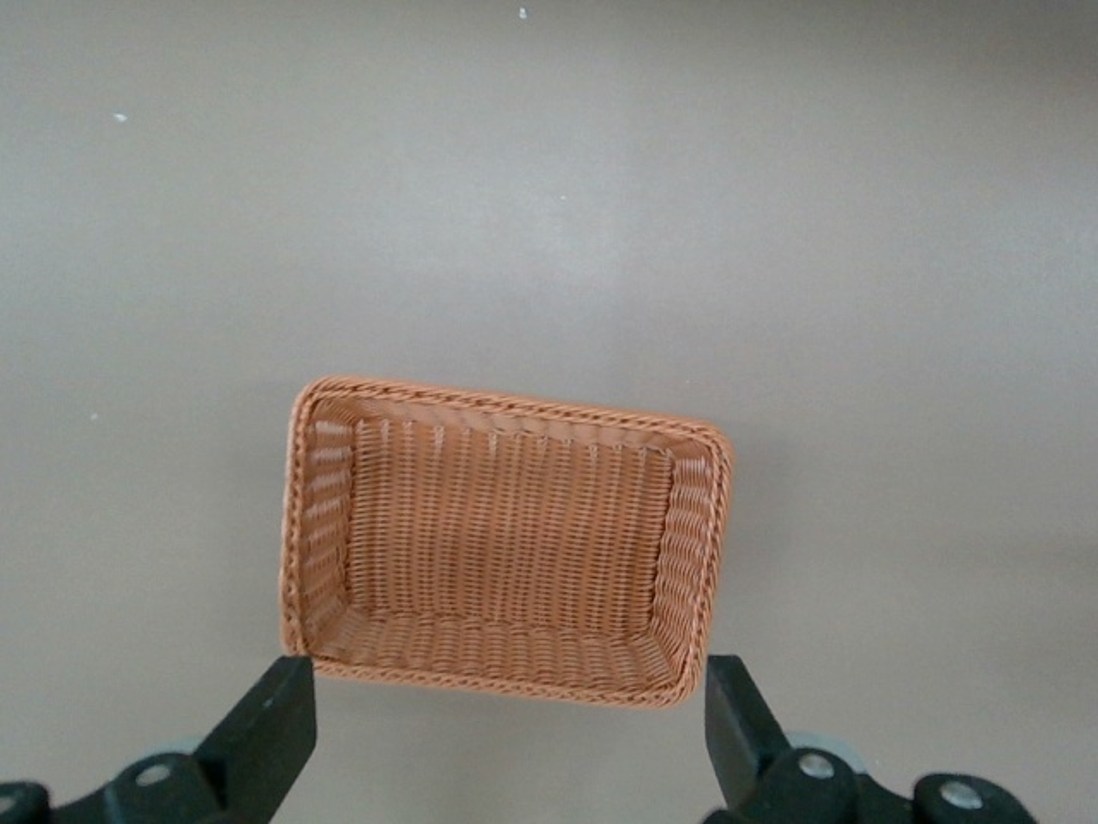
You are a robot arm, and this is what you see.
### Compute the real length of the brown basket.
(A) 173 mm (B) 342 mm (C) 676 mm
(B) 342 mm

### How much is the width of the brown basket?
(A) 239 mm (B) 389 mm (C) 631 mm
(A) 239 mm

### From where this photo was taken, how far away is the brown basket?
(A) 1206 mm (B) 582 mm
(B) 582 mm

